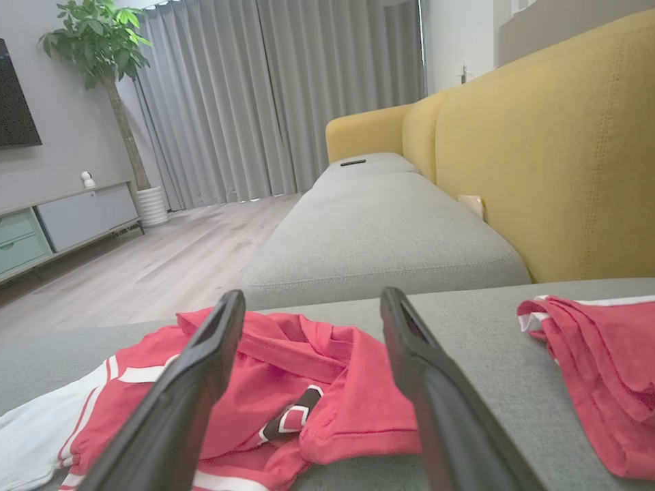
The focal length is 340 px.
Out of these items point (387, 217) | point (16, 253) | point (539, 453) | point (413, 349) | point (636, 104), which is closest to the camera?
point (413, 349)

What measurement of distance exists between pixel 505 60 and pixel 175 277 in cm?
185.2

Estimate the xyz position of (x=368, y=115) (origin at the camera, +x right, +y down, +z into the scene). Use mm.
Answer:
(322, -1024, 2771)

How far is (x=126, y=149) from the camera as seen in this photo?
3.37 metres

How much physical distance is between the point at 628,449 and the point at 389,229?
1.906 ft

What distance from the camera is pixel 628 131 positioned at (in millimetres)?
453

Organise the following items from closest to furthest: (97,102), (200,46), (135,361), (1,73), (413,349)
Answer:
(413,349) → (135,361) → (1,73) → (97,102) → (200,46)

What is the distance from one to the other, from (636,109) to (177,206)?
4.23m

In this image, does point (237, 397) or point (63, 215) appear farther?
point (63, 215)

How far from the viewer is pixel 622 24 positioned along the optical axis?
0.48m

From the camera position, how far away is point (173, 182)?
154.91 inches

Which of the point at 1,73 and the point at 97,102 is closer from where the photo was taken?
the point at 1,73

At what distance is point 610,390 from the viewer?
7.87 inches

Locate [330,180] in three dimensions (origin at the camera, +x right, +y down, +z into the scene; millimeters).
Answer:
(13, -314, 1668)

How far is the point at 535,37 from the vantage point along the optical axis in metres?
1.23

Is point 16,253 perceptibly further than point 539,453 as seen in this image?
Yes

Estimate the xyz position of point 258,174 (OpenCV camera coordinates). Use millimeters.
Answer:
(-786, -796, 3846)

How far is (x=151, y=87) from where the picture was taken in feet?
11.91

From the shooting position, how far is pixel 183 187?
3946 mm

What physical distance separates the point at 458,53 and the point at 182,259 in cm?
211.0

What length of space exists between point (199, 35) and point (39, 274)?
272.5 centimetres

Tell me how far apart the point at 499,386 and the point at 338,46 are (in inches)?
146.99

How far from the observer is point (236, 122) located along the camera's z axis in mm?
3679
